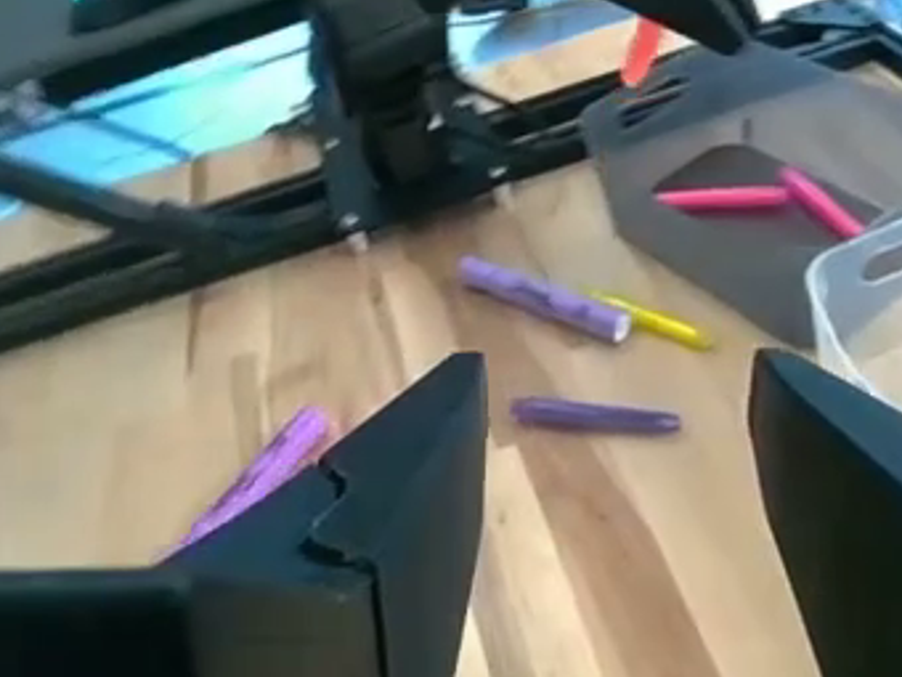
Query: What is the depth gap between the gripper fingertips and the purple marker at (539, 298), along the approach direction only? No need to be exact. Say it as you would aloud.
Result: thirty-seven centimetres
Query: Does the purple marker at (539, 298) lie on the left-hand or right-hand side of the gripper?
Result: left
